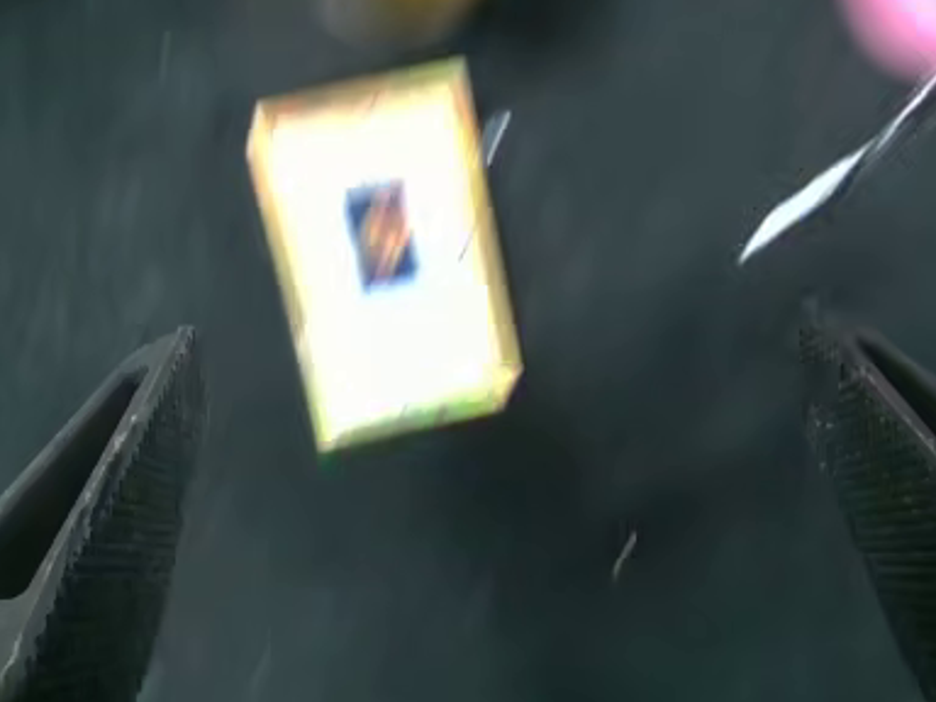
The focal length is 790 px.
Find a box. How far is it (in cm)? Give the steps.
Position in the image: (364, 145)
Opposite edges: (350, 84), (426, 427)
Span in pixels = √((426 − 350)² + (427 − 84)²) = 351 px
Physical span ≈ 11.1 cm
Depth = focal length × physical span ÷ span in pixels = 790 × 11.1 ÷ 351 = 25.0 cm
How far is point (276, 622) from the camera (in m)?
0.275
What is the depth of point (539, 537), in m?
0.275
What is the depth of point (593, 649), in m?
0.286
